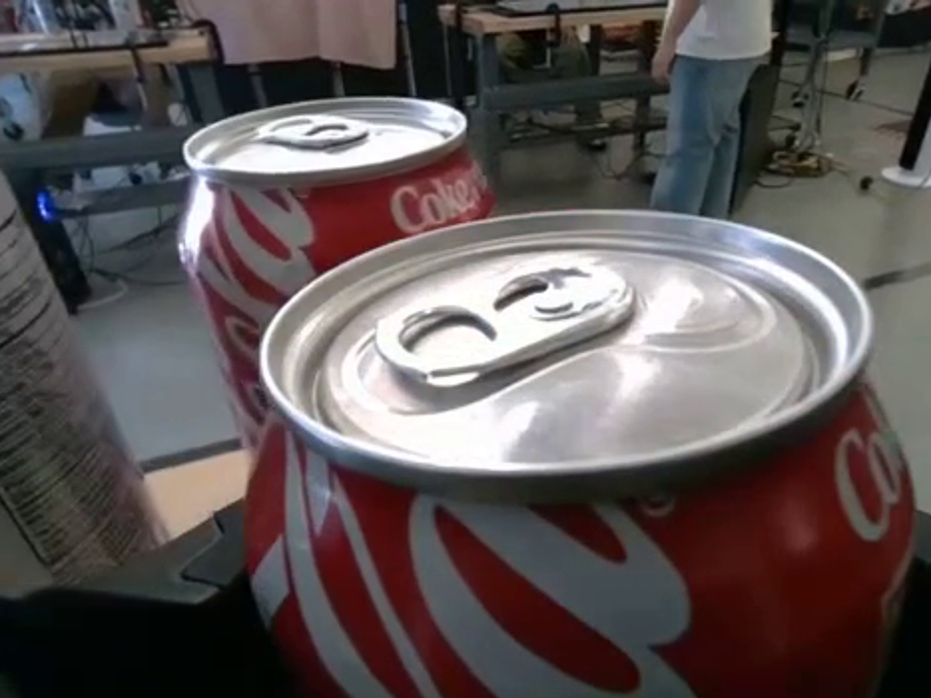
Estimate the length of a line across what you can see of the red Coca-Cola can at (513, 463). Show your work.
Physical size ≈ 6.6 cm
Endpoints: (258, 462), (906, 466)
Size in the image = √((906 − 258)² + (466 − 462)²) = 648 px
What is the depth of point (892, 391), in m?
1.952
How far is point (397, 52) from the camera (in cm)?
466.6
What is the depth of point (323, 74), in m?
4.588
